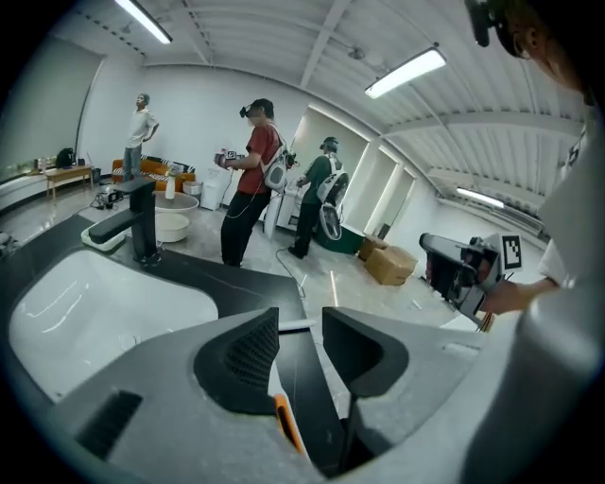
Estimate the camera's range to the spot at pixel (292, 144).
A. 4.73 m B. 1.31 m C. 2.49 m D. 0.69 m
C
Estimate the camera's range to the spot at pixel (295, 208).
A. 4.87 m B. 2.52 m
B
Estimate the camera's range to the spot at pixel (402, 268).
A. 1.07 m B. 2.25 m
B
Estimate the camera's range to the spot at pixel (361, 216).
A. 5.19 m B. 3.51 m
B
Estimate the camera's range to the spot at pixel (228, 114).
A. 1.35 m B. 1.95 m C. 2.80 m
B
Estimate the camera's range to the spot at pixel (322, 237).
A. 5.43 m B. 2.90 m
B
What's the spatial distance between the spot at pixel (228, 114) and the spot at pixel (295, 208)?
A. 1.01 m B. 2.19 m C. 0.46 m
B
Distance of the spot at pixel (402, 301) from the lens?
A. 2.05 m B. 4.14 m
A
